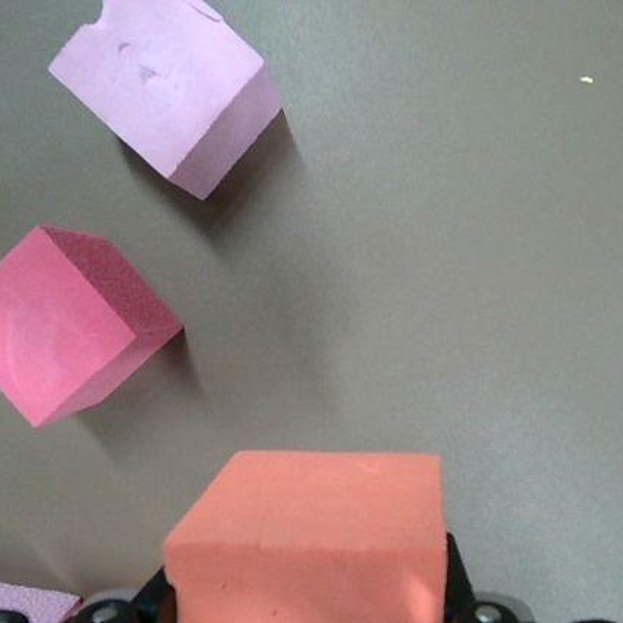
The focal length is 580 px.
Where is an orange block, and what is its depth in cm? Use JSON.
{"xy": [308, 561], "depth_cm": 11.8}
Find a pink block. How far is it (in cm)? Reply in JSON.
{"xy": [61, 321], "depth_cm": 23.0}
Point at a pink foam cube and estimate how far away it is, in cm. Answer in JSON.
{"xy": [45, 607], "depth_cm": 29.3}
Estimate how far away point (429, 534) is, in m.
0.12
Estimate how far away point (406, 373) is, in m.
0.29
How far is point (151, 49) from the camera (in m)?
0.22
